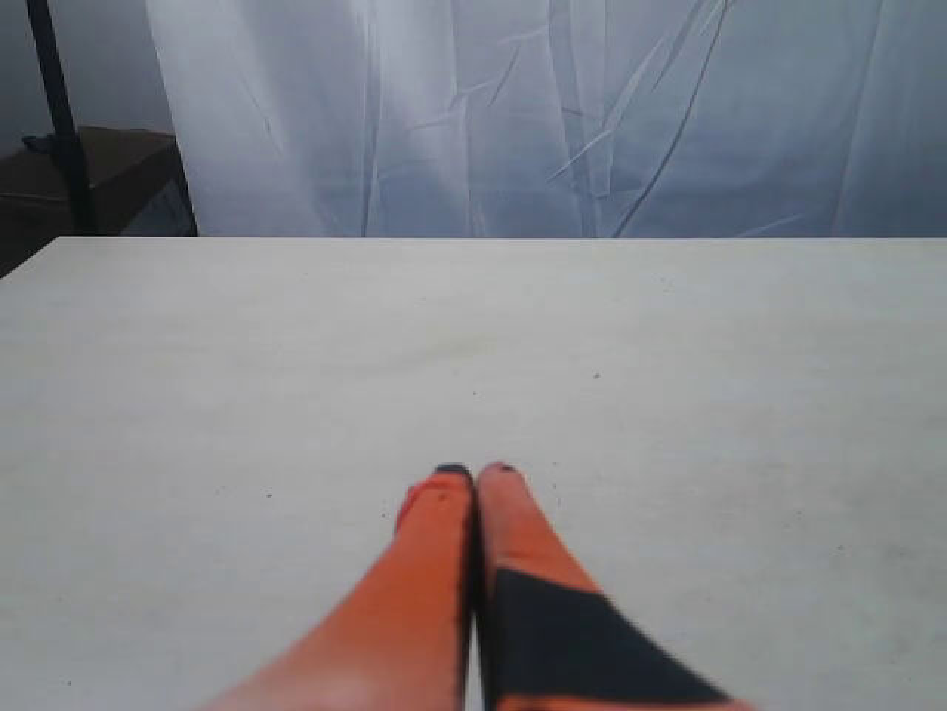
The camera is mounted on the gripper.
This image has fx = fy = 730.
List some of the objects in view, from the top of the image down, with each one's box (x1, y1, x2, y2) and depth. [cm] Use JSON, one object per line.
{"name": "white plastic sheet", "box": [149, 0, 947, 237], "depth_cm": 76.0}
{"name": "black metal pole", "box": [27, 0, 98, 234], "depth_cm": 76.4}
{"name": "dark brown box", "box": [0, 127, 197, 277], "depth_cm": 85.3}

